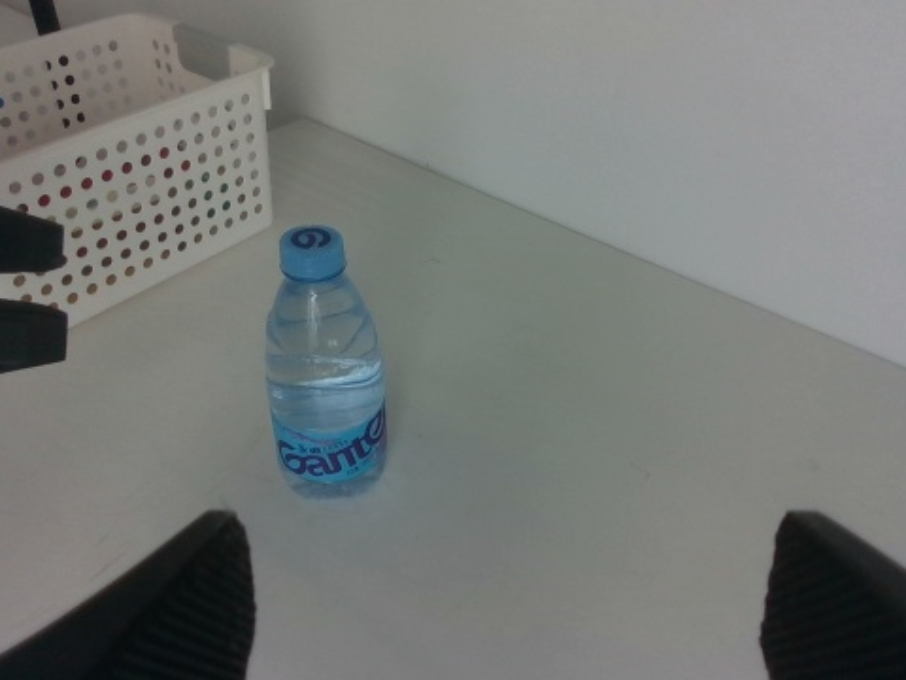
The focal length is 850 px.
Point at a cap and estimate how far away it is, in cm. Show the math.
Position in the image: (312, 244)
Edges: (280, 253), (344, 253)
Size in pixels = 344 − 280 = 64 px
True size ≈ 3.1 cm
Depth = focal length × true size ÷ size in pixels = 850 × 3.1 ÷ 64 = 41.2 cm
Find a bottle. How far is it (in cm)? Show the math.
Position in the image: (325, 376)
Edges: (266, 363), (381, 358)
Size in pixels = √((381 − 266)² + (363 − 358)²) = 115 px
True size ≈ 6.0 cm
Depth = focal length × true size ÷ size in pixels = 850 × 6.0 ÷ 115 = 44.3 cm
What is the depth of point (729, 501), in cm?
51.7
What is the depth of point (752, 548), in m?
0.489
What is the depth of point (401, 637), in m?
0.435
